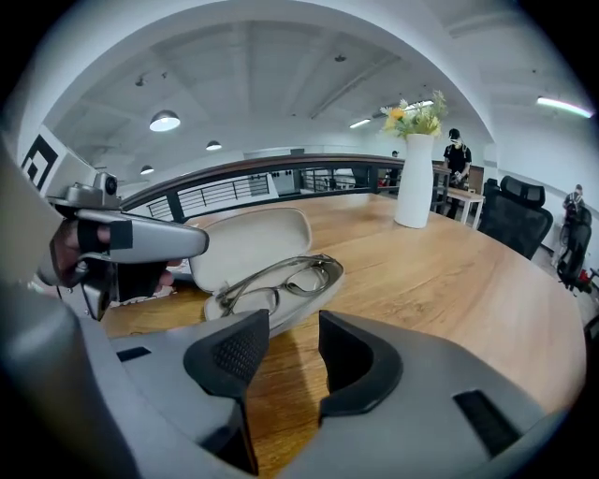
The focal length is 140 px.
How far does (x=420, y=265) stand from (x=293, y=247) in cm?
21.3

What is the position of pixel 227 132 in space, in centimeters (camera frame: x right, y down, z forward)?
(-266.0, -408.4, 427.3)

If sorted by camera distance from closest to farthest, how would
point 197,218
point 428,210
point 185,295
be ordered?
point 185,295
point 428,210
point 197,218

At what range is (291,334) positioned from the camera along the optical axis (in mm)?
124

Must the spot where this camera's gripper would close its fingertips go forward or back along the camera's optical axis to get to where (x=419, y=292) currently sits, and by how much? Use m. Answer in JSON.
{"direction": "forward", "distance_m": 0.037}

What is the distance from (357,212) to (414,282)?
325 mm

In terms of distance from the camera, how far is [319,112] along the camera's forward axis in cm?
422.7

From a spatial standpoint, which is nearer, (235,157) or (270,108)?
(270,108)

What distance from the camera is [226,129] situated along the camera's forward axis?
13.748ft

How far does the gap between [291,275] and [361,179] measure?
129.45 inches

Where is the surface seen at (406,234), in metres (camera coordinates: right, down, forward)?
(0.257, -0.014, 0.288)

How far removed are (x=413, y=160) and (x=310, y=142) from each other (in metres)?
6.389

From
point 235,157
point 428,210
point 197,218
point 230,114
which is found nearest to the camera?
point 428,210

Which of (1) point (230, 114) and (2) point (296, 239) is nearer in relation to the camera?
(2) point (296, 239)

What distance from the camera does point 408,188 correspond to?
0.971ft

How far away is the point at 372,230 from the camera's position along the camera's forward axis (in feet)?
1.039

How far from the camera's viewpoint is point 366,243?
266 millimetres

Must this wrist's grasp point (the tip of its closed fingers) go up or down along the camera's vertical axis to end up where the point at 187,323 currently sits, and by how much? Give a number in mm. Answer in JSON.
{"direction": "down", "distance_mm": 50}

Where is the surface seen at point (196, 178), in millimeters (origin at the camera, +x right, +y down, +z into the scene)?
(-527, -320, 605)

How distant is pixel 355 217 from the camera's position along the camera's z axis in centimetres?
40.9

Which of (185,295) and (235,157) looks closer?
(185,295)

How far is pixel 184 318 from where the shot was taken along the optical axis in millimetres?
139

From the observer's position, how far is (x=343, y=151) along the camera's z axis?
573.1cm

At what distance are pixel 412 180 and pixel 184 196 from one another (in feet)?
22.689

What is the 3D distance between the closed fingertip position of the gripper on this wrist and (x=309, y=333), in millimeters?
46

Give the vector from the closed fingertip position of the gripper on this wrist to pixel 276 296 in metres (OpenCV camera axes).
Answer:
(-0.019, 0.015, 0.056)

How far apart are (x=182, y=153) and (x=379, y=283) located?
6.969 meters
